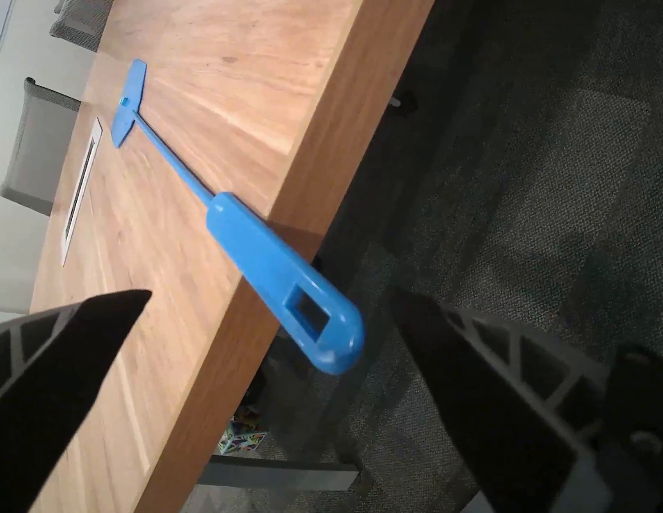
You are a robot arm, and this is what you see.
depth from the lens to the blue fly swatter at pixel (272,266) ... 14.0 centimetres
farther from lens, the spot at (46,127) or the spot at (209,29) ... the spot at (46,127)
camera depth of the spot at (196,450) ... 21.9 centimetres
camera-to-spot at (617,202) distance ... 70.5 centimetres
